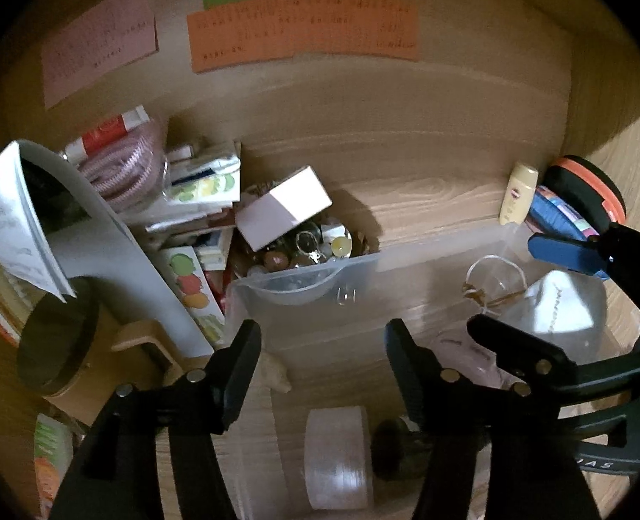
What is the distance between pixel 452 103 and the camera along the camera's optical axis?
0.22 meters

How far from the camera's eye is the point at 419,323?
0.721ft

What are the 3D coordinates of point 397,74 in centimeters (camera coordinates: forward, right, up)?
(19.8, 7.5, 18.0)

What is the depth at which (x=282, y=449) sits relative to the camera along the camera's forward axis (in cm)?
14.9

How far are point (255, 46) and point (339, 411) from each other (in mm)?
272

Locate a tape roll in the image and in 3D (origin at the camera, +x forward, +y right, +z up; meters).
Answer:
(337, 459), at (0.093, 0.007, -0.091)

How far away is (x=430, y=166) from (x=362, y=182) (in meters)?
0.09

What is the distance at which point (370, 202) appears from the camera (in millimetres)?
287

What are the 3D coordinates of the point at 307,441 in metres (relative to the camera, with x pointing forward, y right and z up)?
(0.103, -0.006, -0.087)

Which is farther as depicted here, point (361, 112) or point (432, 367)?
point (361, 112)

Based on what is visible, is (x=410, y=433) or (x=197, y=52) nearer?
(x=410, y=433)

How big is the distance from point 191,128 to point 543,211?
0.44m

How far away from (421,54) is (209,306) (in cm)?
30.1

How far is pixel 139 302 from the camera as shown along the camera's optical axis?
0.496 ft

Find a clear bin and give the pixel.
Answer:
(409, 255)

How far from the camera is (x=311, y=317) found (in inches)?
9.04

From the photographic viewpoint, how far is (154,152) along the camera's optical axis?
0.13 m

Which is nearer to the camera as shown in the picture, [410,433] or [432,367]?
[432,367]

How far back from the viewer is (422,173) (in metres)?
0.28
